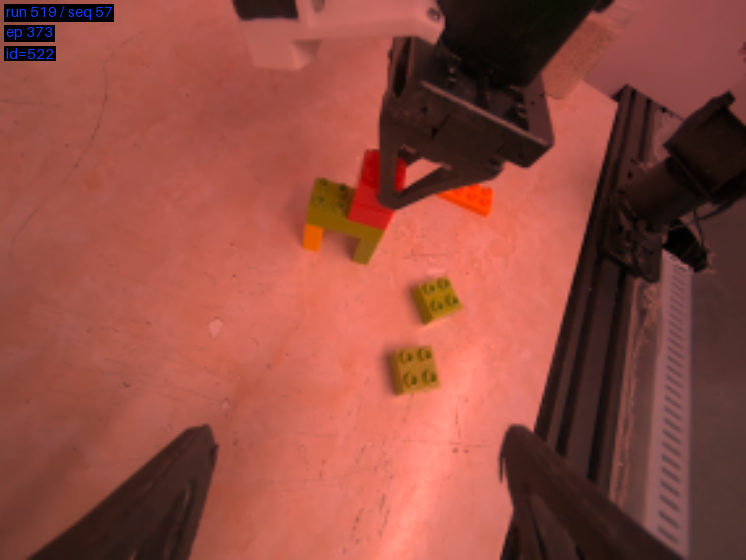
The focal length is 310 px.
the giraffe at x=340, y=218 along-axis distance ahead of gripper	17.1 cm.
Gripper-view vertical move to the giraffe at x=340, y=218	Up.
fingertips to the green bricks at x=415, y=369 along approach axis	12.2 cm.
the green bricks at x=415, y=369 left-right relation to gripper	Right.
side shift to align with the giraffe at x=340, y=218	0.9 cm to the left.
